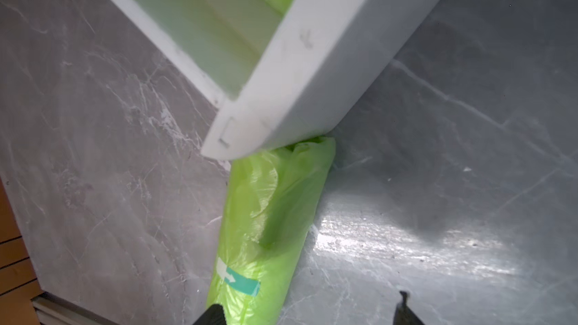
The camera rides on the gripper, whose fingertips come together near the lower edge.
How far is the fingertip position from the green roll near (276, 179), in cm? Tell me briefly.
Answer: Close to 5.6 cm.
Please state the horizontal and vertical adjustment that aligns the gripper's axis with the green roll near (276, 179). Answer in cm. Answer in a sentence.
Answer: Go 1.5 cm left and 4.5 cm up.
